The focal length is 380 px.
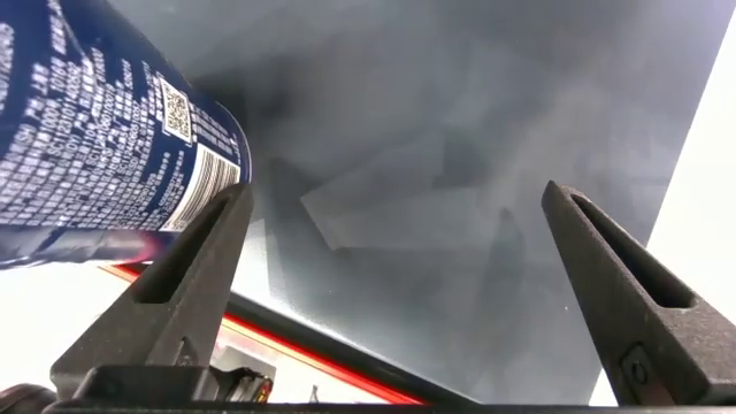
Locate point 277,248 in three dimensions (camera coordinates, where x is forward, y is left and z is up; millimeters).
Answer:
(141, 33, -16)

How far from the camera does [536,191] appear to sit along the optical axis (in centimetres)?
14.3

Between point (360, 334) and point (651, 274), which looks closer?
point (651, 274)

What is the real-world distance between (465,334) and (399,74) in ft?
0.331

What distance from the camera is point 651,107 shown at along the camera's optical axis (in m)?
0.147

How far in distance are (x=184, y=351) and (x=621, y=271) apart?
0.305 feet

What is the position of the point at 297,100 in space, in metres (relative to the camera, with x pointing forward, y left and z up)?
(0.146, 0.027, 0.041)

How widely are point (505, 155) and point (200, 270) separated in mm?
114

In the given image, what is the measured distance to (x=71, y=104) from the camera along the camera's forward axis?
0.062 meters

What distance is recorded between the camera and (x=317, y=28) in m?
0.150

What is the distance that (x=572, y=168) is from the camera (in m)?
0.144

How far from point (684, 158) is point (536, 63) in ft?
0.223

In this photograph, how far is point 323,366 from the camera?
0.139 metres

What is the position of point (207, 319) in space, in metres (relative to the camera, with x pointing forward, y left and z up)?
(0.088, 0.037, -0.026)

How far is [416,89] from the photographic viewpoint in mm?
147

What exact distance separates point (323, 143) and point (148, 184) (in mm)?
69

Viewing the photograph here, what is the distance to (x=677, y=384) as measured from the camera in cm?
6.6

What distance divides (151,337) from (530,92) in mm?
146

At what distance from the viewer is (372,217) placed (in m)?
0.141

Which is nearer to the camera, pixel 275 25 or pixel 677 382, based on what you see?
pixel 677 382

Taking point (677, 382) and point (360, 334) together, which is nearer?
point (677, 382)
